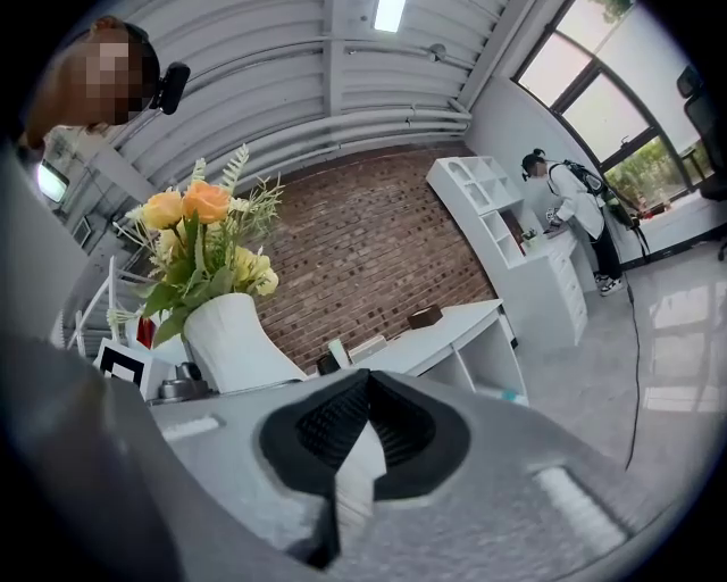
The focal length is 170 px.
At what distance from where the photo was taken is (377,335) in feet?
3.801

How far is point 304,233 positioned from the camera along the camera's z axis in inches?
53.36

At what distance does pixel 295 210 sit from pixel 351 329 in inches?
44.19

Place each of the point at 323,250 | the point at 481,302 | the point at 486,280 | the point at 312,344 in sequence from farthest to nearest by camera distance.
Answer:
the point at 486,280 > the point at 323,250 > the point at 312,344 > the point at 481,302

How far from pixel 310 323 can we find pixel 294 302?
19.8 cm

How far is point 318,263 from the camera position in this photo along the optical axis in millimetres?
1322

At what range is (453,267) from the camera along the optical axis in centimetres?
146.9

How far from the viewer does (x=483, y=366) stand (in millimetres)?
1052

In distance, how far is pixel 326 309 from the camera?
1262 millimetres

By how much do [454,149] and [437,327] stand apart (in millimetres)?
2504

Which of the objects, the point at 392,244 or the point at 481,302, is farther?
the point at 392,244

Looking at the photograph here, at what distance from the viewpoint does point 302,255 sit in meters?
1.318

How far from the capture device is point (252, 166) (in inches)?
46.10

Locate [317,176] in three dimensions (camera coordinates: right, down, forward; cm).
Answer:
(-47.7, -109.1, 148.5)

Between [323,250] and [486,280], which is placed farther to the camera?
[486,280]

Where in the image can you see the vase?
(233, 342)

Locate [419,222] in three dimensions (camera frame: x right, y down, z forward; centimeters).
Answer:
(50.2, -61.4, 151.3)

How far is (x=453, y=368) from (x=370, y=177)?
1754 millimetres
